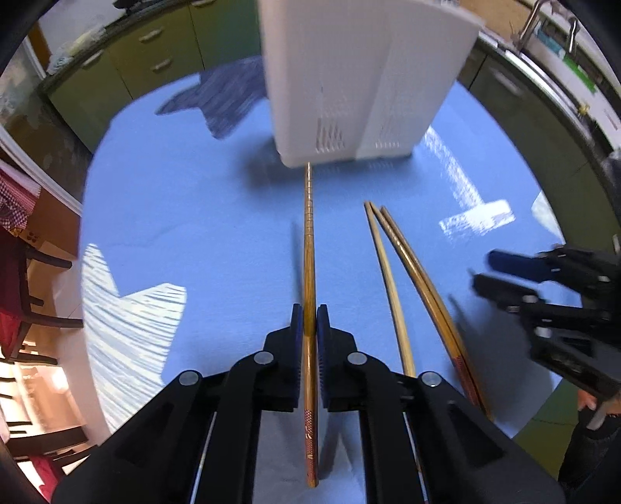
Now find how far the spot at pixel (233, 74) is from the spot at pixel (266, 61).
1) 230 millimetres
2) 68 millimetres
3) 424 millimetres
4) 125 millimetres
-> 1) 230 millimetres
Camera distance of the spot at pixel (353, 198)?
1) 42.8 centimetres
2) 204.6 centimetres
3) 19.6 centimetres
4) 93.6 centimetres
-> 3) 19.6 centimetres
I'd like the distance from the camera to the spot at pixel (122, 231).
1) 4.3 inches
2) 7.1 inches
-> 2) 7.1 inches
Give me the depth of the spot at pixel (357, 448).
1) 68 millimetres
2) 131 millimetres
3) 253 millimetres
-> 2) 131 millimetres
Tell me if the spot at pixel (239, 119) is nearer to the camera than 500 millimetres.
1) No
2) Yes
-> 2) Yes
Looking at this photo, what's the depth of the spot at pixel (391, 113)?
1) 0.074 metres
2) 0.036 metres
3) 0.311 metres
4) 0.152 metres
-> 4) 0.152 metres
